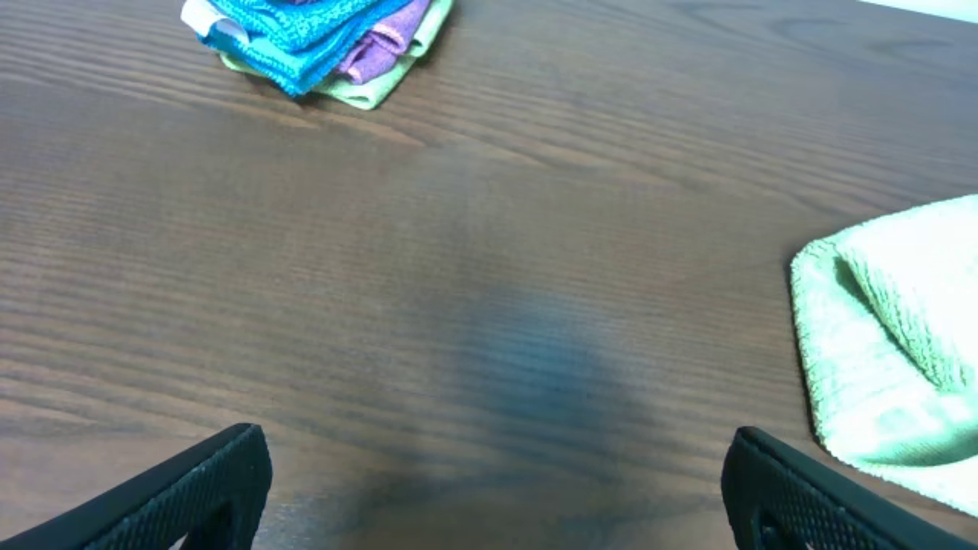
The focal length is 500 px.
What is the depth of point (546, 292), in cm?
24.6
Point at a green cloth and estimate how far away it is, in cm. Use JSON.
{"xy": [884, 277], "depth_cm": 25.8}
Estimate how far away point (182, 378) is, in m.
0.196
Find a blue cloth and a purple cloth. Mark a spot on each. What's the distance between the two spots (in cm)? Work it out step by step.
Blue cloth: at (297, 69), depth ≈ 26.0 cm
Purple cloth: at (372, 58), depth ≈ 29.4 cm
Gap in the image plane ≈ 3.7 cm
Depth gap = 29.4 − 26.0 = 3.4 cm
Straight-line distance = √(gap in the image plane² + depth gap²) = √(3.7² + 3.4²) = 5.0 cm
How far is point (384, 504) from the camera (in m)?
0.181
